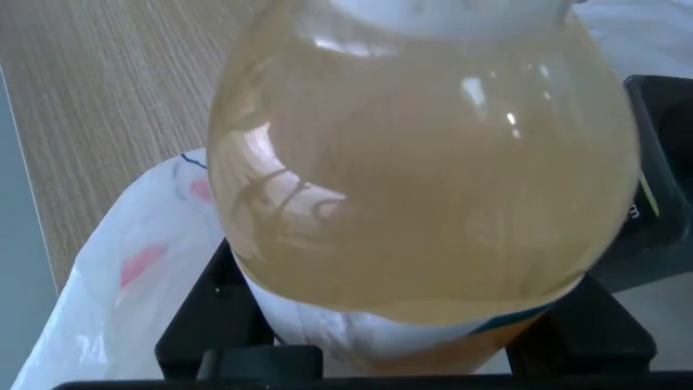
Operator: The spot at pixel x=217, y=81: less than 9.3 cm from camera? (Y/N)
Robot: N.
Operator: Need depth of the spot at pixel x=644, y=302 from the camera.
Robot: Roughly 18 cm.
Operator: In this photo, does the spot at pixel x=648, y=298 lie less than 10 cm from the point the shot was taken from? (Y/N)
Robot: N.
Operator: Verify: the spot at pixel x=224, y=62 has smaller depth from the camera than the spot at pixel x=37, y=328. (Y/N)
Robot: N.
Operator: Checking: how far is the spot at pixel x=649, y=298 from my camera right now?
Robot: The spot at pixel x=649, y=298 sits about 18 cm away.
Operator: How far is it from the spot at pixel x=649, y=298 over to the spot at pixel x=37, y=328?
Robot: Best guess: 29 cm.
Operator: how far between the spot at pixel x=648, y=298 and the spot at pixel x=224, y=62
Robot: Just about 27 cm.
